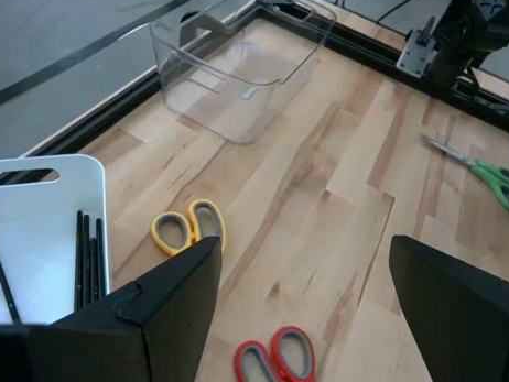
The white bin at <24, 211> is to the right of the end effector, true? Answer yes or no. -> No
My fingers vs the yellow scissors: how far apart, left to right? -> Left by 9.2cm
How much distance separates the camera from the white bin at <24, 211>? -> Roughly 34.2cm
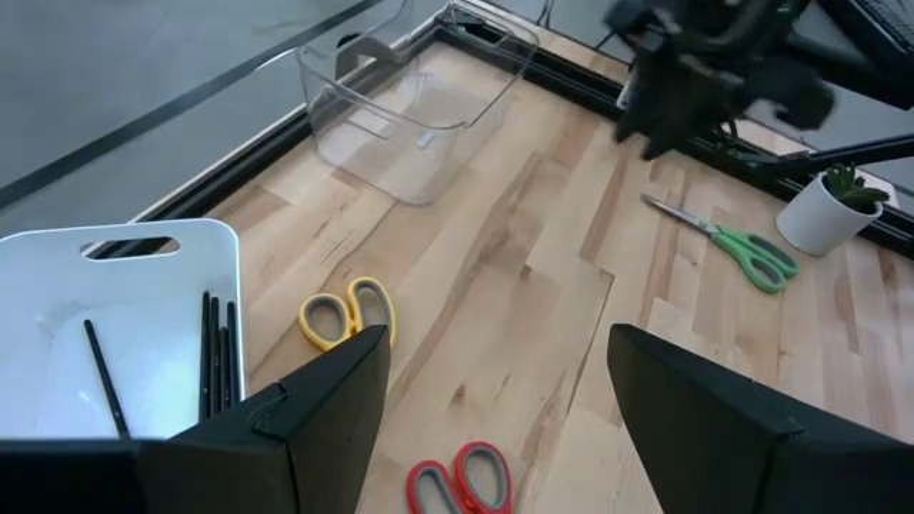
The yellow scissors at <324, 330> is to the right of the end effector, true? Answer yes or no. -> No
My fingers vs the red-handled scissors at <461, 493>: how far apart, left to right? -> Left by 1.0cm
How much distance separates the camera from the red-handled scissors at <461, 493>? -> Roughly 31.3cm
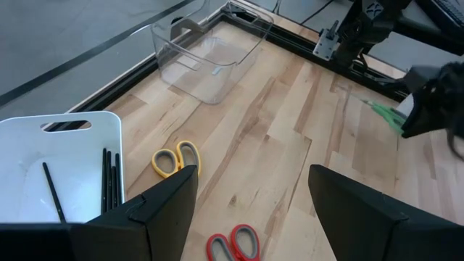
The yellow scissors is to the right of the end effector, true? Answer yes or no. -> No
My fingers vs the thin dark paintbrush at <44, 164>: how far apart, left to right? -> Left by 28.1cm
How much distance separates the camera from the thin dark paintbrush at <44, 164>? -> Roughly 33.1cm
